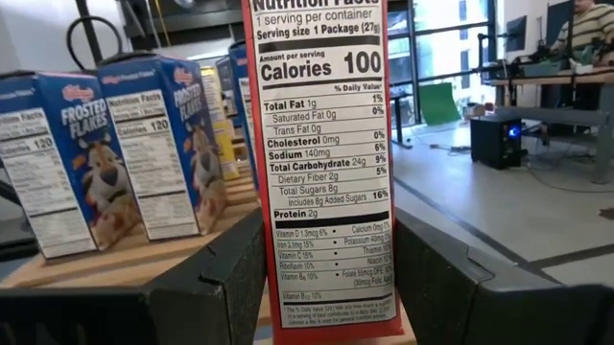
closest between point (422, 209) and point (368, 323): Point (368, 323).
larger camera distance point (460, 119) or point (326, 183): Point (460, 119).
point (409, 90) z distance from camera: 4.7 meters.
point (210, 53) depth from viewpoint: 4.2 meters.
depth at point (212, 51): 4.2 meters.
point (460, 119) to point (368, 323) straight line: 5.3 meters.
